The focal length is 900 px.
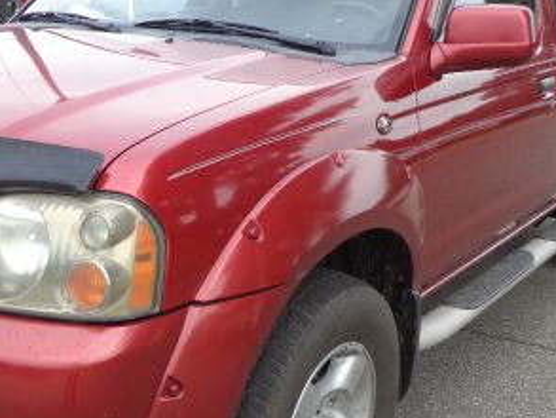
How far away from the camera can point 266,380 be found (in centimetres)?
199

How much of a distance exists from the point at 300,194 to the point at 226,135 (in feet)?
0.76

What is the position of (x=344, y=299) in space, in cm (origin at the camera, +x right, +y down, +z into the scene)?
(16, 22, 219)

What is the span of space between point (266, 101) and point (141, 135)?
0.38 meters

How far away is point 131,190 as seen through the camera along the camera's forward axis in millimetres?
1678

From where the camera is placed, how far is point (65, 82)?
2.15 metres

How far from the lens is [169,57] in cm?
245

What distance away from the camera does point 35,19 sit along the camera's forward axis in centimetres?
322

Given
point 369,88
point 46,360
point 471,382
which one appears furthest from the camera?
point 471,382

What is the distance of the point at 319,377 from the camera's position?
228 cm

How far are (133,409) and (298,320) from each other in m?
0.50

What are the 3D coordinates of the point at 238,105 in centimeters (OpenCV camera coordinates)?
(-9, -23, 202)

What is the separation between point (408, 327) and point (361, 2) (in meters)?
0.98

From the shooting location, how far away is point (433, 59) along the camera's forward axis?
269 centimetres

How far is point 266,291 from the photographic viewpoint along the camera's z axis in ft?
6.22

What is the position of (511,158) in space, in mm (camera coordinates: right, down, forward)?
(833, -180, 3375)

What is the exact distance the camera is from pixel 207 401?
1804mm

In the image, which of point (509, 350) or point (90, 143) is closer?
point (90, 143)

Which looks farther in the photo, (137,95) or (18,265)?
(137,95)

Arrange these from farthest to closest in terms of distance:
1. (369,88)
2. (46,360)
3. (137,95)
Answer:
(369,88) > (137,95) > (46,360)

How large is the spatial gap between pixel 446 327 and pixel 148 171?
1508mm

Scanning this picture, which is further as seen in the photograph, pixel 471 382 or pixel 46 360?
pixel 471 382

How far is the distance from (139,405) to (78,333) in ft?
0.62
